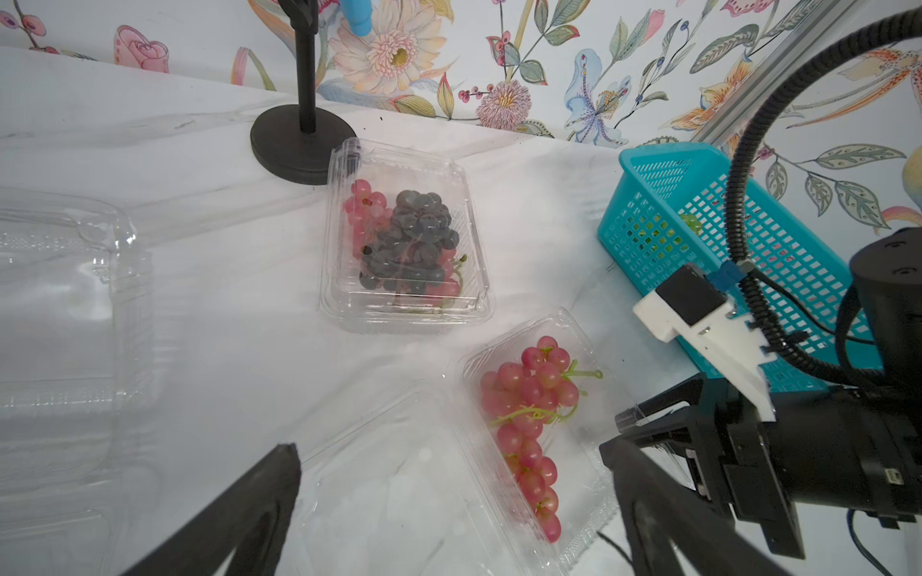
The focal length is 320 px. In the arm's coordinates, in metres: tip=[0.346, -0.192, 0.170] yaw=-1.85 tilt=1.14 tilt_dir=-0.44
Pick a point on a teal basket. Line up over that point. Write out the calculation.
Teal basket: pixel (661, 229)
Going straight down, the gripper lands at: (382, 504)
Error right in the image ≈ 0.261 m
Error up in the image ≈ 0.238 m
Image right, in the arm's axes = (cos(yaw), sin(yaw)) = (cos(-1.85), sin(-1.85)) = (-0.276, -0.961)
Image up, in the arm's axes = (-sin(yaw), cos(yaw)) = (0.961, -0.276)
Move = error right × image right + error up × image up = 0.261 × (-0.276, -0.961) + 0.238 × (0.961, -0.276) = (0.157, -0.317) m
Goal = tip + move = (0.346, -0.192) + (0.157, -0.317) = (0.503, -0.509) m
Distance to move = √(0.157² + (-0.317)²) = 0.354 m
Already lined up (within 0.02 m)? 0.354 ≥ 0.02, so no
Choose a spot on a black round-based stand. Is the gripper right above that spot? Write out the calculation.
Black round-based stand: pixel (293, 152)
Going straight down, the gripper lands at: (382, 504)
Error right in the image ≈ -0.131 m
Error up in the image ≈ 0.280 m
Image right, in the arm's axes = (cos(yaw), sin(yaw)) = (cos(-1.85), sin(-1.85)) = (-0.276, -0.961)
Image up, in the arm's axes = (-sin(yaw), cos(yaw)) = (0.961, -0.276)
Move = error right × image right + error up × image up = -0.131 × (-0.276, -0.961) + 0.280 × (0.961, -0.276) = (0.305, 0.049) m
Goal = tip + move = (0.346, -0.192) + (0.305, 0.049) = (0.651, -0.143) m
Distance to move = √(0.305² + 0.049²) = 0.309 m
Lined up (within 0.02 m)? 0.309 ≥ 0.02, so no
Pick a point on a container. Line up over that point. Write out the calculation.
Container: pixel (571, 438)
Going straight down, the gripper lands at: (382, 504)
Error right in the image ≈ 0.158 m
Error up in the image ≈ 0.047 m
Image right, in the arm's axes = (cos(yaw), sin(yaw)) = (cos(-1.85), sin(-1.85)) = (-0.276, -0.961)
Image up, in the arm's axes = (-sin(yaw), cos(yaw)) = (0.961, -0.276)
Move = error right × image right + error up × image up = 0.158 × (-0.276, -0.961) + 0.047 × (0.961, -0.276) = (0.002, -0.165) m
Goal = tip + move = (0.346, -0.192) + (0.002, -0.165) = (0.348, -0.357) m
Distance to move = √(0.002² + (-0.165)²) = 0.165 m
Already lined up (within 0.02 m)? 0.165 ≥ 0.02, so no
